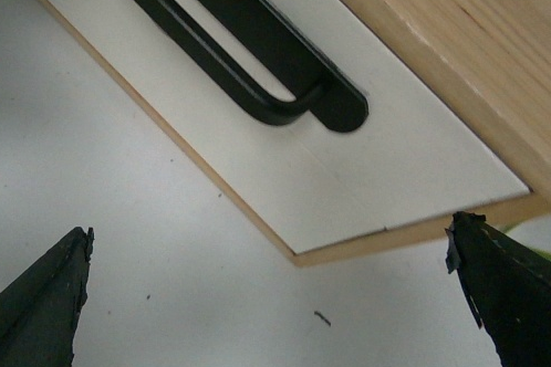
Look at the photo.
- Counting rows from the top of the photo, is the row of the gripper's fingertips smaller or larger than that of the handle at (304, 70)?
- larger
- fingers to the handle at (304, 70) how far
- 106 millimeters
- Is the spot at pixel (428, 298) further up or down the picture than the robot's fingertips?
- down
